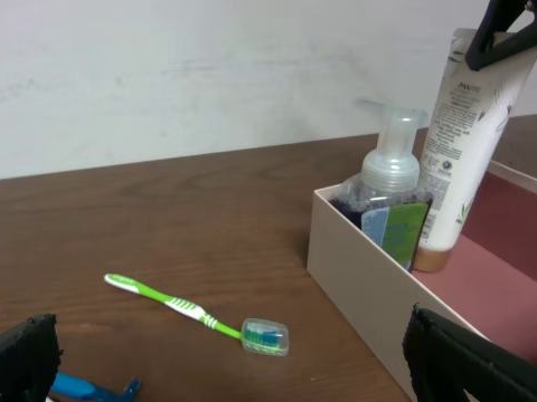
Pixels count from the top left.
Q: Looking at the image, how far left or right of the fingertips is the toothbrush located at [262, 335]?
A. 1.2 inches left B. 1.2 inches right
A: B
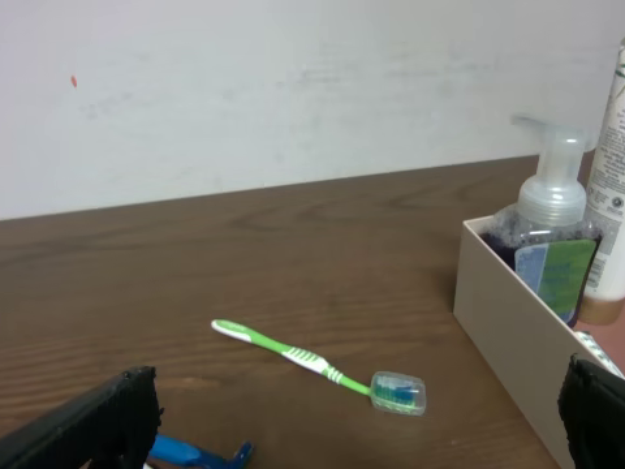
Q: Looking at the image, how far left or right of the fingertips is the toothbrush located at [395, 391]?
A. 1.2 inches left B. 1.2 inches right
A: B
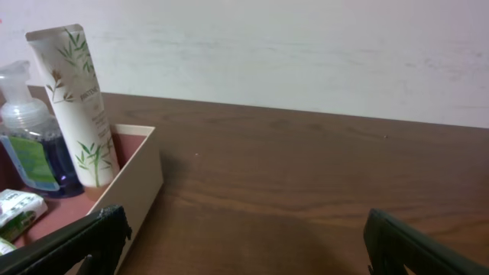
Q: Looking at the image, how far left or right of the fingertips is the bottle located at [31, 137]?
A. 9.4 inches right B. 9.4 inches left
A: B
